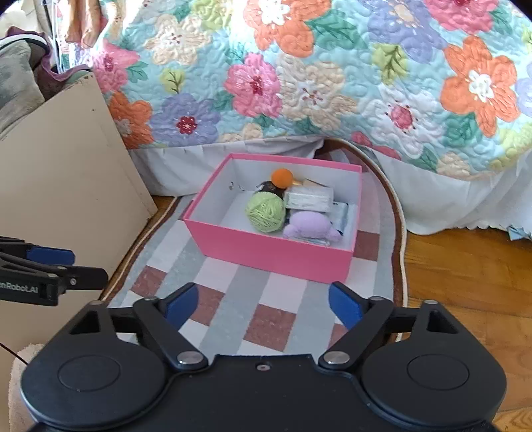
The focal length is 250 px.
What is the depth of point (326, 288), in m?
0.406
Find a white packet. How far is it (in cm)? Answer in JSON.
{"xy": [309, 199], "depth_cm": 43.7}
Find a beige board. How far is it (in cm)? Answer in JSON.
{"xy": [66, 173], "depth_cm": 33.4}
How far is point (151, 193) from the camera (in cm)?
63.3
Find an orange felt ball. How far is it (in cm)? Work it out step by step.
Pixel: (282, 178)
Opposite edges: (277, 168), (287, 188)
Span in pixels = √((287 − 277)² + (188 − 168)²) = 22 px
Physical span ≈ 4.2 cm
Distance = focal length × physical span ÷ span in pixels = 250 × 4.2 ÷ 22 = 47.7 cm
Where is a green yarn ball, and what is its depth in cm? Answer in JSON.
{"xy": [266, 212], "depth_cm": 44.1}
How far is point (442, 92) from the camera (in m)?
0.239
